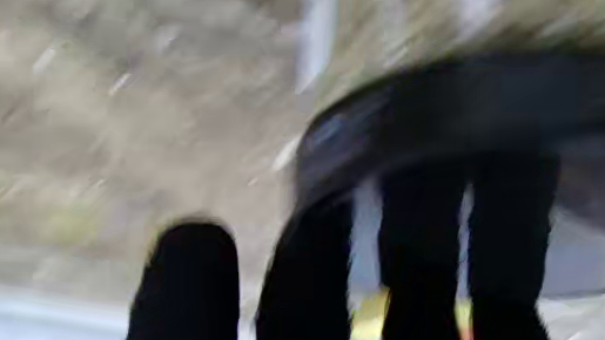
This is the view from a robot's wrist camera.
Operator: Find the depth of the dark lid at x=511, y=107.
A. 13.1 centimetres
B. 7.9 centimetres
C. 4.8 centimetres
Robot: B
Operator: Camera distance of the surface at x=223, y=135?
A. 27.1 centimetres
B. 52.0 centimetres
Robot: A
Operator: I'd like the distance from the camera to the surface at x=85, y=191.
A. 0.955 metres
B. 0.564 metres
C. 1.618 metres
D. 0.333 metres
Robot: D
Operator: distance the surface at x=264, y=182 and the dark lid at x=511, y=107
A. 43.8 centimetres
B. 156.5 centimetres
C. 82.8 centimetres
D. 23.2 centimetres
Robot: D
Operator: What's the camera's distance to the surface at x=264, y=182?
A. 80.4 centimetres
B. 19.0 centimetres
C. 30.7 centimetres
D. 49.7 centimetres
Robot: C
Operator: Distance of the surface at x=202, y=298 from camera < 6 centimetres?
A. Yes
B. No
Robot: B
